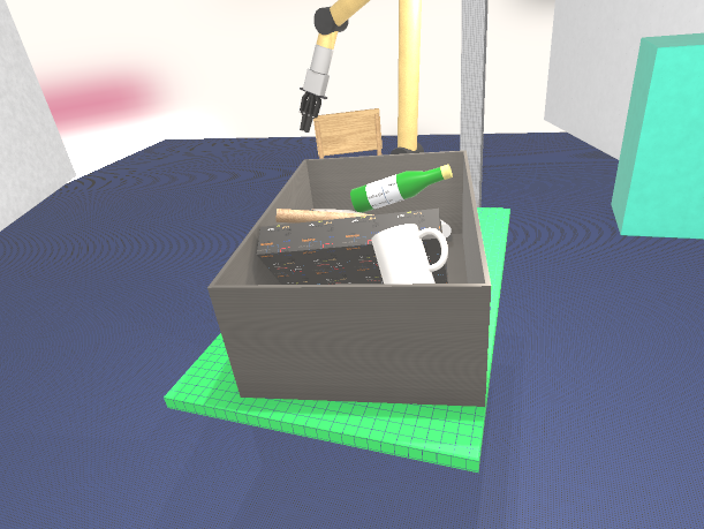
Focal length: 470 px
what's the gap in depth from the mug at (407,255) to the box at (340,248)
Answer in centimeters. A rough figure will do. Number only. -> 10
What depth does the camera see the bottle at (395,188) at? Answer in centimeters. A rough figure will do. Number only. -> 106
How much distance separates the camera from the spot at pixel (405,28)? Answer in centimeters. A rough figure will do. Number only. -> 112
